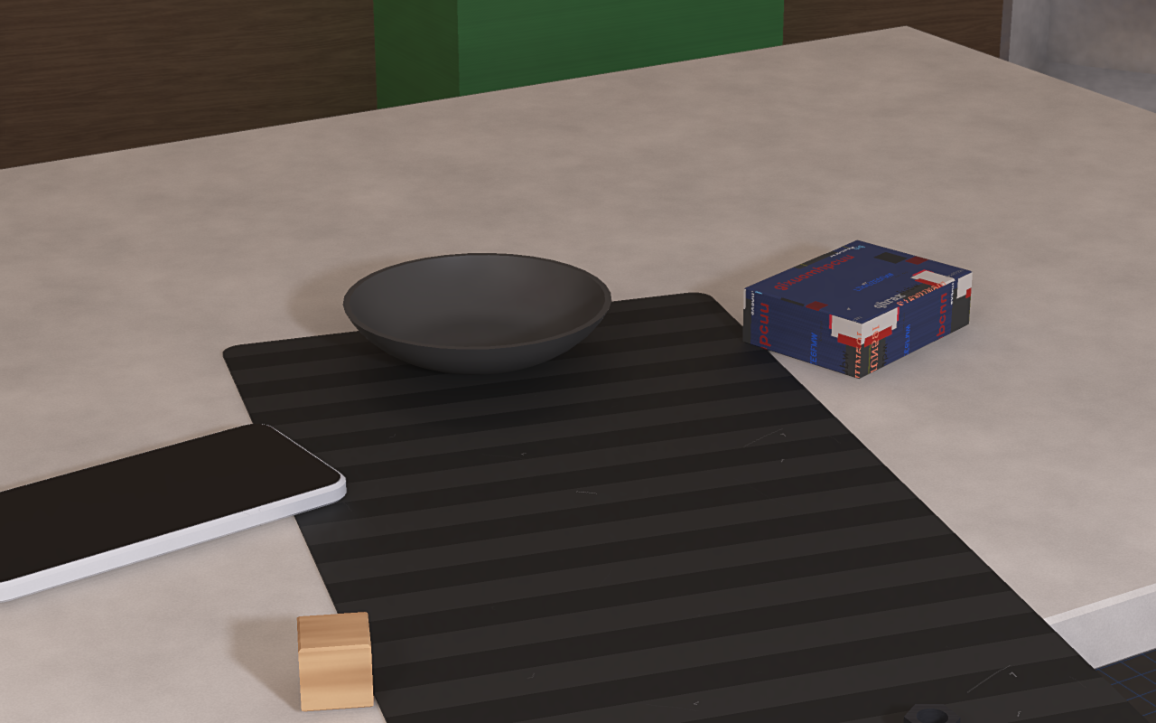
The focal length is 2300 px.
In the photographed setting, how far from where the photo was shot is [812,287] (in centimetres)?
106.5

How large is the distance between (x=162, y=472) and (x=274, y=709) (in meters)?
0.180

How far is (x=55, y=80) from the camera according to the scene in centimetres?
348.9

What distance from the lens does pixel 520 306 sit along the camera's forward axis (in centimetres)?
110.0

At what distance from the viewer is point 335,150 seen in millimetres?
1360

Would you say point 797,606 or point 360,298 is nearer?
point 797,606

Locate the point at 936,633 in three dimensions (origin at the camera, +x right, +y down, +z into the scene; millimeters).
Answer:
(128, 97, 822)

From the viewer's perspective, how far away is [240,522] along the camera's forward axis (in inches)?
35.24

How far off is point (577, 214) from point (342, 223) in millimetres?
127

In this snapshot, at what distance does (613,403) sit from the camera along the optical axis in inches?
39.84

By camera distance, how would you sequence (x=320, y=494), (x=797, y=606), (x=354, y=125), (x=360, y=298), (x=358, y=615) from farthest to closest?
(x=354, y=125) → (x=360, y=298) → (x=320, y=494) → (x=797, y=606) → (x=358, y=615)

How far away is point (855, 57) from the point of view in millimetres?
1550

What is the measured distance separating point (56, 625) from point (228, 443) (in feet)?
0.473

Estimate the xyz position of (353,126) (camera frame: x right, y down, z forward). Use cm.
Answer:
(-13.7, -14.4, 140.6)

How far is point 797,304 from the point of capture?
1047mm

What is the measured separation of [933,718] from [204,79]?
2940 millimetres

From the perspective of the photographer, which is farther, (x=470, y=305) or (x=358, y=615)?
(x=470, y=305)
